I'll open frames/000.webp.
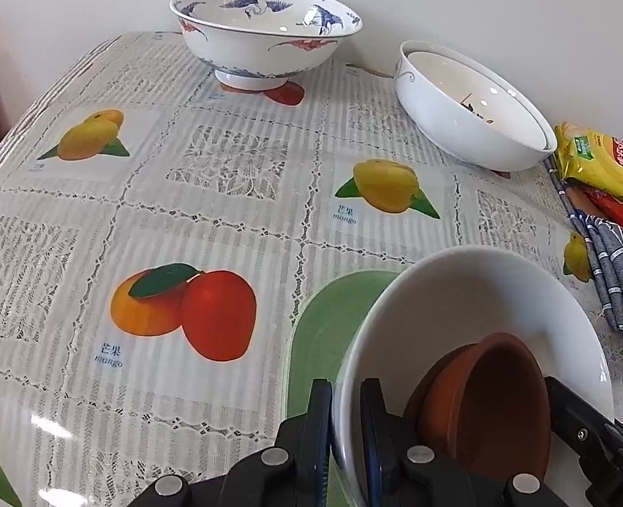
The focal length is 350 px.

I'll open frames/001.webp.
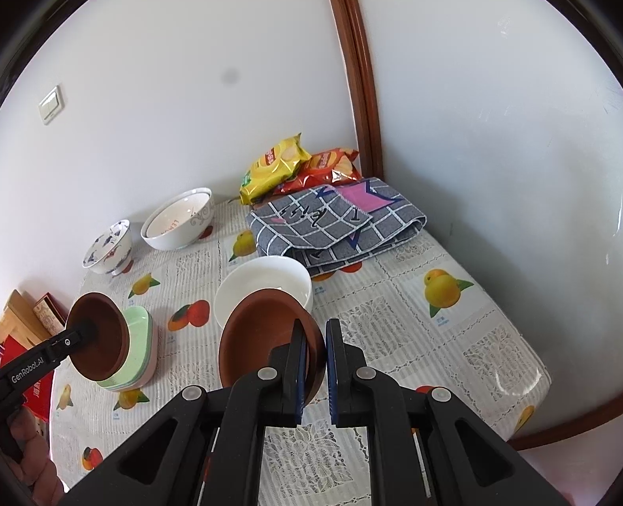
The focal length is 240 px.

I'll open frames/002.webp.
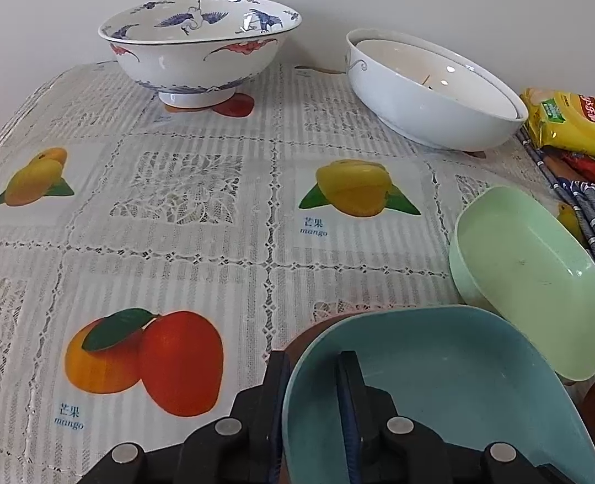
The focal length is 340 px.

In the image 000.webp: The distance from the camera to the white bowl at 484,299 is 13cm.
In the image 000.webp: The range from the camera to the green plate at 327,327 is 15cm.
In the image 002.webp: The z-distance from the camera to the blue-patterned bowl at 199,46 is 20cm.
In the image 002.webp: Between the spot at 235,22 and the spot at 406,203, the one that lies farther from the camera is the spot at 235,22.
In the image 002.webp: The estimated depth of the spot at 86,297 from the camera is 16cm.
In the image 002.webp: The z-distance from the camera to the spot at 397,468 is 6cm.
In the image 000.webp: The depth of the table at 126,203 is 21cm.
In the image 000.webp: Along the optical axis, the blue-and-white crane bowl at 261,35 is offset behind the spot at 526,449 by 12cm.
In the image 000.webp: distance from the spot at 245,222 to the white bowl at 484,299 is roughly 15cm
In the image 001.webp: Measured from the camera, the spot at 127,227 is 52cm away.
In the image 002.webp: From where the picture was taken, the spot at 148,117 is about 27cm away.
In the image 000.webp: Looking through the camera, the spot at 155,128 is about 25cm away.
